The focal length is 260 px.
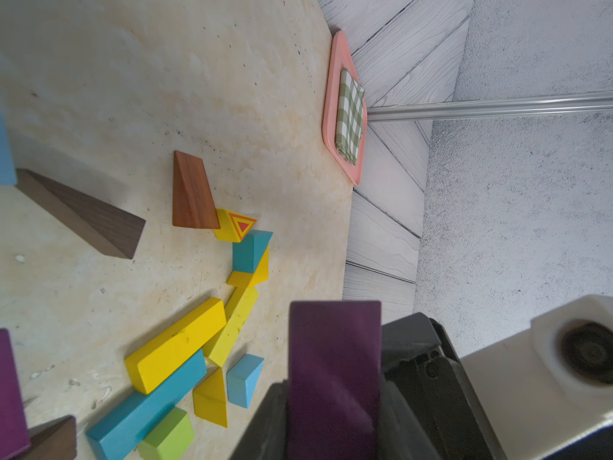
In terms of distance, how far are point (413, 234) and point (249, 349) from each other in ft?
1.917

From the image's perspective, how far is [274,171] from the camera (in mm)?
377

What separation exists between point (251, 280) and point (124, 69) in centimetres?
19.8

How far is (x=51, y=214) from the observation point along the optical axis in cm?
15.9

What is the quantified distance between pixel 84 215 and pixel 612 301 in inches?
9.55

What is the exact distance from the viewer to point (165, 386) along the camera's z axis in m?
0.219

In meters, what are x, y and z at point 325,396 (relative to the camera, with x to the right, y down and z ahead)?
(0.006, 0.047, 0.074)

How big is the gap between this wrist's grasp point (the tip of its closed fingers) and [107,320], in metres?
0.177

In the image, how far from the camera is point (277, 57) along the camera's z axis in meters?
0.360

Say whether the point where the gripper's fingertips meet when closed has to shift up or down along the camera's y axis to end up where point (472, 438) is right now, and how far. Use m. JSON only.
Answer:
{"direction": "down", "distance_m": 0.028}

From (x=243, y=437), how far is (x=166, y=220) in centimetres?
19.9

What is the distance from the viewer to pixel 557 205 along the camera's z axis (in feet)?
2.052

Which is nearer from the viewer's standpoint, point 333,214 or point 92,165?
point 92,165

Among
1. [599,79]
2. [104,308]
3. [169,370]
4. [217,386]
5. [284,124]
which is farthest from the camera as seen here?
[599,79]

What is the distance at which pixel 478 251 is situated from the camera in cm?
68.7

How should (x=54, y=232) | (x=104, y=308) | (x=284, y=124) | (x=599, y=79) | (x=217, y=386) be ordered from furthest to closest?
1. (x=599, y=79)
2. (x=284, y=124)
3. (x=217, y=386)
4. (x=104, y=308)
5. (x=54, y=232)

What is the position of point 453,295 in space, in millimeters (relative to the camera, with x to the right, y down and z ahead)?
(423, 176, 701)

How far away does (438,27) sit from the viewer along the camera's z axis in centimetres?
52.3

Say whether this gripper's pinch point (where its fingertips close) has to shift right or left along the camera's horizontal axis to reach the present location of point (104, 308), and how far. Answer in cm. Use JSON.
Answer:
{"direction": "left", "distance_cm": 14.7}

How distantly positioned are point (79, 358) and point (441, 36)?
2.397ft

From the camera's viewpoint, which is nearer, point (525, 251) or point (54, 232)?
point (54, 232)

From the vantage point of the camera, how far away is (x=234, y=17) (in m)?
0.284

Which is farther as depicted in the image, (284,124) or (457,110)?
(457,110)

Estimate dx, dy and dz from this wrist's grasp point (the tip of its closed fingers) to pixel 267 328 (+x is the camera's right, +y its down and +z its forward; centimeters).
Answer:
(-6.4, 8.6, 30.0)

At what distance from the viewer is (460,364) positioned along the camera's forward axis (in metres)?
0.122

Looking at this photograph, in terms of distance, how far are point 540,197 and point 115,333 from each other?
0.893 m

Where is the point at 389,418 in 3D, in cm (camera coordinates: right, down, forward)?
(2.4, 5.1, 7.0)
